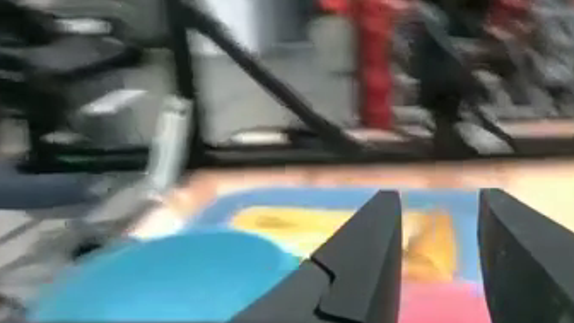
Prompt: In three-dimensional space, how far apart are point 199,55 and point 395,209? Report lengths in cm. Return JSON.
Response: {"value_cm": 71.5}

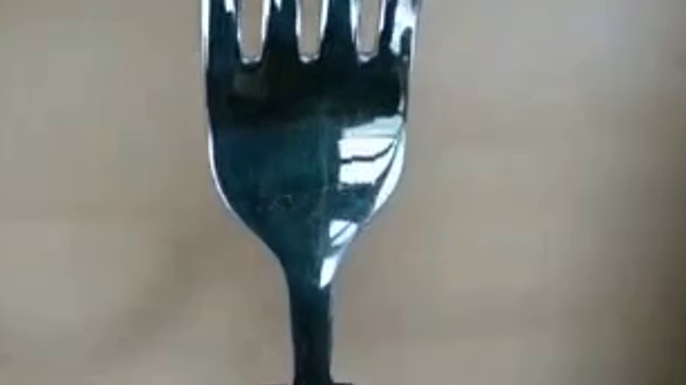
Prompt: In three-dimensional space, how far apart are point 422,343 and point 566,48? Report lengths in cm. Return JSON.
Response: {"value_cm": 5.2}

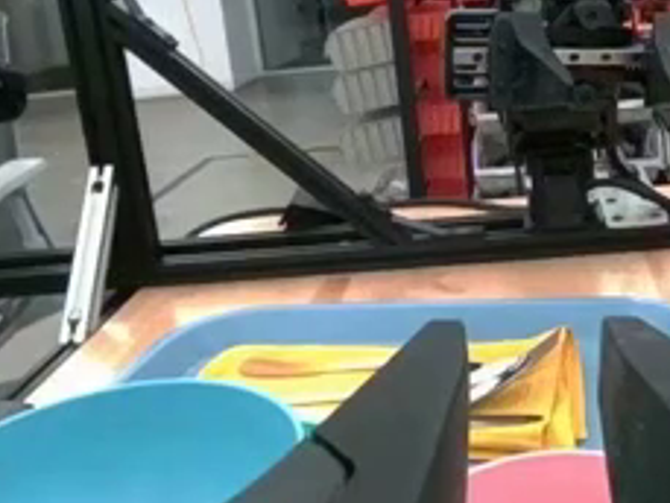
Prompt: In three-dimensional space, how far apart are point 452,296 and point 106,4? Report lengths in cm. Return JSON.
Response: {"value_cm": 35.0}

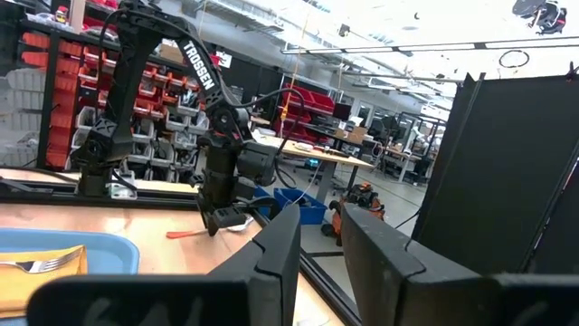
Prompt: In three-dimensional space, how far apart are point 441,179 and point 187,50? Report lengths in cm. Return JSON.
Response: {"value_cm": 229.0}

